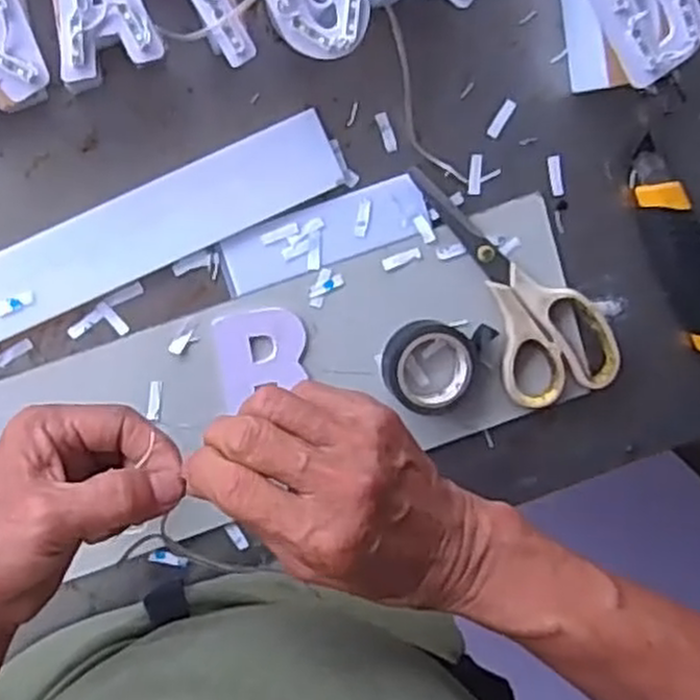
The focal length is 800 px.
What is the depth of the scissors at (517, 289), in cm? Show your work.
Opposite edges: (420, 170), (526, 410)
Physical span across the line of sight ≈ 17.1 cm
Span in the image = √((526 - 420)² + (410 - 170)²) = 262 px
Depth = focal length · physical span / span in the image = 800 · 17.1 / 262 = 52.2 cm
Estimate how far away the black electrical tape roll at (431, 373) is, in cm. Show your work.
Opposite edges: (380, 360), (481, 360)
Physical span across the line of sight ≈ 6.6 cm
Span in the image = 481 - 380 = 101 px
Depth = focal length · physical span / span in the image = 800 · 6.6 / 101 = 52.3 cm
